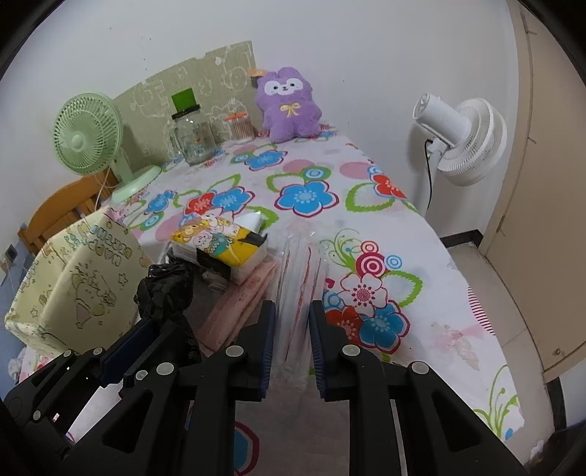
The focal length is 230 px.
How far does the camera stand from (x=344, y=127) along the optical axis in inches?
23.02

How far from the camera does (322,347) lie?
83 mm

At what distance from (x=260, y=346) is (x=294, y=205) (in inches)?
8.44

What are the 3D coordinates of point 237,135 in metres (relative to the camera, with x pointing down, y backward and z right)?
(-0.294, -0.510, -0.137)

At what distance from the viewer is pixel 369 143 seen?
2.050 feet

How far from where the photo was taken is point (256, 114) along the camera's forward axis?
21.16 inches

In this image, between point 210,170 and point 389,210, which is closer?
point 389,210

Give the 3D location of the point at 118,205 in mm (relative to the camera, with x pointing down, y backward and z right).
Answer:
(-117, -444, -439)

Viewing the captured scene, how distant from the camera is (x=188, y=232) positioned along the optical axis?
17.9 cm

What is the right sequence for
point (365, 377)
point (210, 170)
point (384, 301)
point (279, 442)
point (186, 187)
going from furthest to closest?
point (210, 170) > point (186, 187) > point (384, 301) > point (279, 442) > point (365, 377)

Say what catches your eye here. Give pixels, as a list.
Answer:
- clear plastic sleeve (299, 278)

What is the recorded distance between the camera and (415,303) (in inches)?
6.13

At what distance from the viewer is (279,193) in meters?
0.301

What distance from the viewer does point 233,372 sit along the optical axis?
71 millimetres

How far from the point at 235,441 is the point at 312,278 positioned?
0.410 feet

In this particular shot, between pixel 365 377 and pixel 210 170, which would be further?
pixel 210 170

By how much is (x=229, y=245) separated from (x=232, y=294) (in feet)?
0.127

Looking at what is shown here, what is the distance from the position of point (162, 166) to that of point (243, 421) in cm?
67.9
